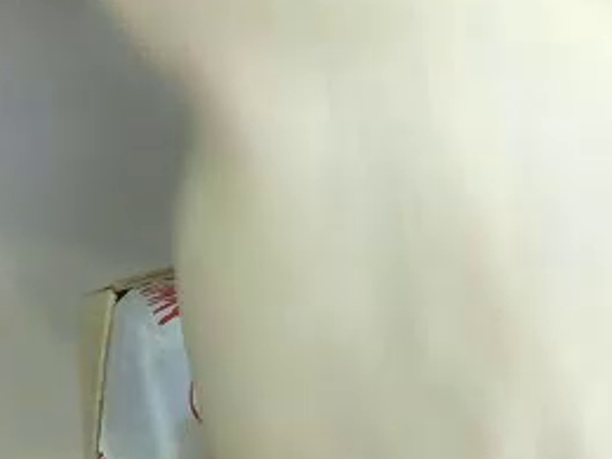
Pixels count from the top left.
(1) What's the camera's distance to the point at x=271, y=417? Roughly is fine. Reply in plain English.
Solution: The distance from the camera to the point at x=271, y=417 is 13 centimeters.
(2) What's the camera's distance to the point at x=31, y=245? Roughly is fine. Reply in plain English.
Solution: The distance from the camera to the point at x=31, y=245 is 30 centimeters.
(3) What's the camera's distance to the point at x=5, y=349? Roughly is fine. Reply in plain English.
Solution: The distance from the camera to the point at x=5, y=349 is 30 centimeters.
